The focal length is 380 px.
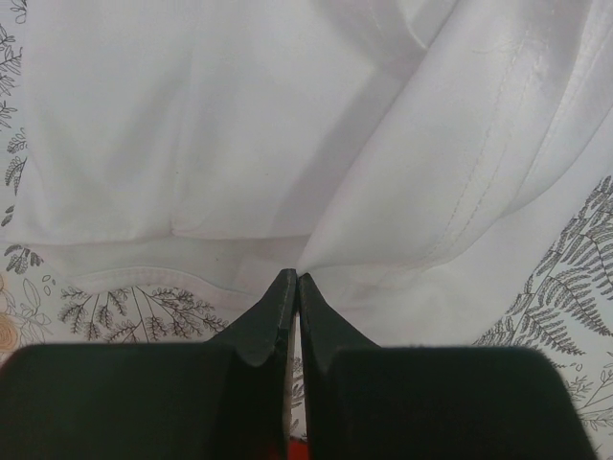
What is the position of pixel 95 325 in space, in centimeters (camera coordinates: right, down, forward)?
(-12.4, 5.6, 22.8)

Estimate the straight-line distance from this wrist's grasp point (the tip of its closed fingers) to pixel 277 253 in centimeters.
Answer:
4.8

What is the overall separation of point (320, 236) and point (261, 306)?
57 millimetres

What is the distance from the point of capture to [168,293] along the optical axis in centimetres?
21.3

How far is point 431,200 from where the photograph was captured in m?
0.155

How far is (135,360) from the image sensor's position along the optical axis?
0.105ft

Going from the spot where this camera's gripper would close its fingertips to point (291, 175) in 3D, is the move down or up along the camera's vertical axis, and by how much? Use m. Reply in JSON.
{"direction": "up", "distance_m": 0.045}

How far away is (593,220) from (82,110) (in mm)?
244

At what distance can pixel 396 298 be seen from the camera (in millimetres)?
198

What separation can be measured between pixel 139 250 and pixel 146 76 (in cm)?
8.9

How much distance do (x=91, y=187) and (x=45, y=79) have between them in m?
0.052

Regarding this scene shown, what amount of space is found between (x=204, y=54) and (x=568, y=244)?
19.1 cm

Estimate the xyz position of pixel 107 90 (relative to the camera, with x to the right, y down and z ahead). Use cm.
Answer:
(-8.6, -6.4, 16.8)

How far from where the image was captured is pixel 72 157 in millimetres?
183

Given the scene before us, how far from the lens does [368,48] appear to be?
152 millimetres

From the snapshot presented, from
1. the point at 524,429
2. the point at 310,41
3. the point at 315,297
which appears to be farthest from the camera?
the point at 310,41

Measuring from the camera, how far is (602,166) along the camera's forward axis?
0.162m

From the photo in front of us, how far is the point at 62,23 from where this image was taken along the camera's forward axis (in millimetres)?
158

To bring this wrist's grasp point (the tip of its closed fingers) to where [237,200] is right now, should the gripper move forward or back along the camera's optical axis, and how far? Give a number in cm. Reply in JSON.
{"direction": "forward", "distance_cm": 3.6}

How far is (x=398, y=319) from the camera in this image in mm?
203

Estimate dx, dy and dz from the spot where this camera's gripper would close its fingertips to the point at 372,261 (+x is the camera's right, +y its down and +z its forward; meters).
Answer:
(0.034, -0.006, 0.019)

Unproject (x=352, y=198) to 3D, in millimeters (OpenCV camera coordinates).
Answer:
(22, -14, 152)

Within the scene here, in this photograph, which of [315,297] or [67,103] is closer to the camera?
[315,297]

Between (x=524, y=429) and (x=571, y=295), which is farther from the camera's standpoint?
(x=571, y=295)

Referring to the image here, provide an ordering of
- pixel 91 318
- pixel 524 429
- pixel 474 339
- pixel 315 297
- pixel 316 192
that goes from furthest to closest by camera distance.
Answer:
1. pixel 91 318
2. pixel 474 339
3. pixel 316 192
4. pixel 315 297
5. pixel 524 429

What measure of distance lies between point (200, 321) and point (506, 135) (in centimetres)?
18.1

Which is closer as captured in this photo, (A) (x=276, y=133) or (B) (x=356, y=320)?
(A) (x=276, y=133)
